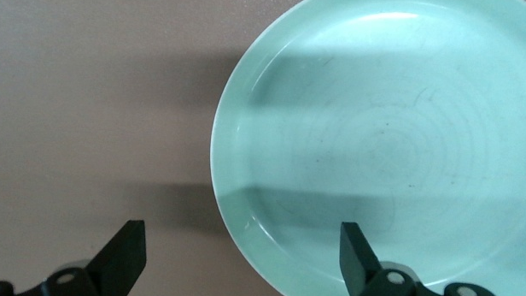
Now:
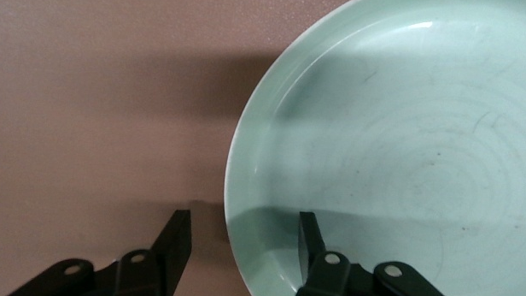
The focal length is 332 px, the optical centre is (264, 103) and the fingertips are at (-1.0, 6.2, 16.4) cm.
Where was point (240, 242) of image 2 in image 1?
[230, 215]
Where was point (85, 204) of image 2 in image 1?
[98, 185]
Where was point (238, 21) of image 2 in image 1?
[219, 18]
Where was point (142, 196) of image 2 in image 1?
[145, 178]
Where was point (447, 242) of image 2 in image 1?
[397, 198]
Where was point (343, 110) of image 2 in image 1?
[307, 90]
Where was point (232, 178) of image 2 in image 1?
[217, 162]
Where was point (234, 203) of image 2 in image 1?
[221, 182]
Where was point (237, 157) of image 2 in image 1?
[219, 144]
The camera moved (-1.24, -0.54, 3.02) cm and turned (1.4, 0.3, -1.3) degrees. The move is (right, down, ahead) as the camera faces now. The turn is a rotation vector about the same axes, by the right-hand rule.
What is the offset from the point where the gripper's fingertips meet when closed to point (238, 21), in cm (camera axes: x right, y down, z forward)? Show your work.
Same point in image 1: (219, 18)
Lens distortion: small
With the camera's turn undone = (219, 18) rotated by (-1.4, -0.3, 1.3) degrees = (219, 26)
Disparity in x = 219 - 238 = -19 px
Pixels from centre = 219 - 264 = -45 px
Depth = (focal length · move right - pixels from centre · move ahead) / disparity = (332 · (-1.24) - (-45) · 3.02) / (-19) = (-411.68 - (-135.9)) / (-19) = -275.78 / (-19) = 14.5 cm
Right of the camera = (x - centre x) · depth / focal length = (238 - 264) · 14.5 / 332 = -1.1 cm
Down from the camera = (y - centre y) · depth / focal length = (21 - 103) · 14.5 / 332 = -3.6 cm
Offset = (right, down, depth) - fingertips = (-1.1, -3.6, 14.5) - (-1.0, 6.2, 16.4) = (-0.1, -9.8, -1.9) cm
Between the fingers? no
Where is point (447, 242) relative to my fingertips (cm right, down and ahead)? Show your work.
Same point in image 1: (397, 198)
Lens distortion: small
With the camera's turn undone = (397, 198) rotated by (-1.4, -0.3, 1.3) degrees = (394, 210)
Disparity in x = 394 - 447 = -53 px
Pixels from centre = 394 - 264 = 130 px
Depth = (focal length · move right - pixels from centre · move ahead) / disparity = (332 · (-1.24) - 130 · 3.02) / (-53) = (-411.68 - 392.6) / (-53) = -804.28 / (-53) = 15.2 cm
Right of the camera = (x - centre x) · depth / focal length = (447 - 264) · 15.2 / 332 = 8.4 cm
Down from the camera = (y - centre y) · depth / focal length = (242 - 103) · 15.2 / 332 = 6.4 cm
Offset = (right, down, depth) - fingertips = (8.4, 6.4, 15.2) - (-1.0, 6.2, 16.4) = (9.4, 0.2, -1.2) cm
Between the fingers? no
